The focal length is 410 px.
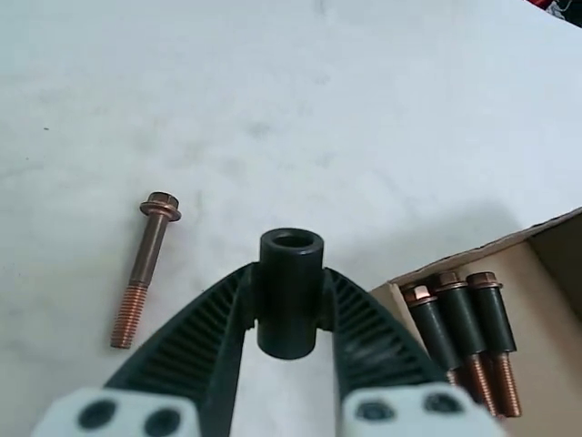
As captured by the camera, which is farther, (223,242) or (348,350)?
(223,242)

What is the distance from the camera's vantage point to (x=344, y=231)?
246mm

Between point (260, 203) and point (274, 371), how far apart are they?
0.093 m

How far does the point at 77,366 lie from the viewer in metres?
0.183

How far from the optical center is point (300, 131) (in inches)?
10.67

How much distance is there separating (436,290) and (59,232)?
197 millimetres

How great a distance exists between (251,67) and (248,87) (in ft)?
0.063

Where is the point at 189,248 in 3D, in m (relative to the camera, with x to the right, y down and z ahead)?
(-0.058, 0.015, 0.218)

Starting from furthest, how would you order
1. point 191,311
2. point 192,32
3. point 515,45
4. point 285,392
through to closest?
point 515,45, point 192,32, point 285,392, point 191,311

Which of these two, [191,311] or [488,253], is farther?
[488,253]

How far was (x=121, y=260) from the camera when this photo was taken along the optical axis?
20.8 centimetres

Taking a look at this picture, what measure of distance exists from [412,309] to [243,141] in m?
0.140

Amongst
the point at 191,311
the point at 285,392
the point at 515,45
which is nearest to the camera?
the point at 191,311

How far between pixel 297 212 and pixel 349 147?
0.212 ft

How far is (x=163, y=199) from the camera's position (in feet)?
0.680

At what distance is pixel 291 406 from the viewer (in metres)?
0.197

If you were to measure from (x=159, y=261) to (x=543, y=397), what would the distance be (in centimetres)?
22.5

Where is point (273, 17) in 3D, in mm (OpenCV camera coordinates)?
(-20, -154, 316)

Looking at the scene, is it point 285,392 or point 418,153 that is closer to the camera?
point 285,392

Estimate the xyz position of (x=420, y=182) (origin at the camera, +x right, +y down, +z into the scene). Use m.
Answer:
(0.082, -0.025, 0.278)

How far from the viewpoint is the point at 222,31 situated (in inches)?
11.63

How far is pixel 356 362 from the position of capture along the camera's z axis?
8.9 cm

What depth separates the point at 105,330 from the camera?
0.192m
